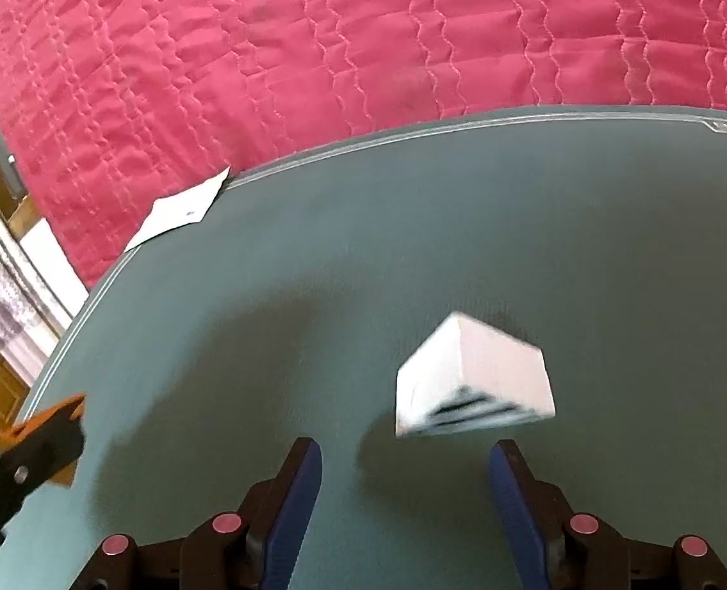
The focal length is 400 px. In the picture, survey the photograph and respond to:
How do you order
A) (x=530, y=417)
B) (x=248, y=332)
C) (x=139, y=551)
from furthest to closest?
(x=248, y=332)
(x=530, y=417)
(x=139, y=551)

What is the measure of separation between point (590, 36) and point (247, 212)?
0.372 metres

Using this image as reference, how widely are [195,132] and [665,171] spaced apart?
0.505 meters

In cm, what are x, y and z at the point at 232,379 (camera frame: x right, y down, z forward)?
(-6.9, 4.2, 19.6)

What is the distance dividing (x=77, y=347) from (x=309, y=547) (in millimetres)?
333

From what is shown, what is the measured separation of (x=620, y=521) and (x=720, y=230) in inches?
6.98

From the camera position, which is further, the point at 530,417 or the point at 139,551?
the point at 530,417

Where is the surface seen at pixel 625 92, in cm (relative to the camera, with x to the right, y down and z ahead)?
(25.1, -21.5, 29.4)

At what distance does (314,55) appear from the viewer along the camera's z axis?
0.365 m

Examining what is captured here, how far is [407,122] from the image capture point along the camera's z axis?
390 millimetres

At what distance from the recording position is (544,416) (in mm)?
123

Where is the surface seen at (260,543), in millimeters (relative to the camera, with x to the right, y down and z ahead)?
(-22, 49, 67)

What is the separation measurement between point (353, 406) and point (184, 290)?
20.1 cm

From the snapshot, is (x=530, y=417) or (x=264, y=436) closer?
(x=530, y=417)

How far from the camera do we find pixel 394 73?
0.360m

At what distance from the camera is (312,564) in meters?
0.112

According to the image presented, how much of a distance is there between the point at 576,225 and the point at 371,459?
161 mm

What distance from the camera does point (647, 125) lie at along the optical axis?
0.259 metres

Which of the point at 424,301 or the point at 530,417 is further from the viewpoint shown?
the point at 424,301

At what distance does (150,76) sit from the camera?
40.9 cm

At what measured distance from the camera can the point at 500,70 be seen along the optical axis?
32.8cm

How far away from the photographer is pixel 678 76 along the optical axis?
0.841ft

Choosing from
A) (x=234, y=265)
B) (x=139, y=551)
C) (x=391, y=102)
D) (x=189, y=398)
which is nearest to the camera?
(x=139, y=551)
